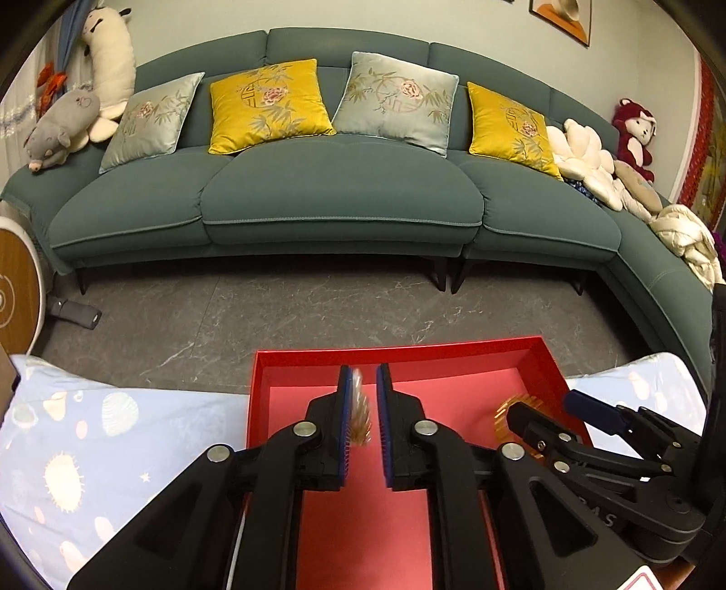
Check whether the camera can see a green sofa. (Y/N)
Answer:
Y
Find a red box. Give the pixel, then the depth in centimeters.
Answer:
<399, 353>, 20.1 centimetres
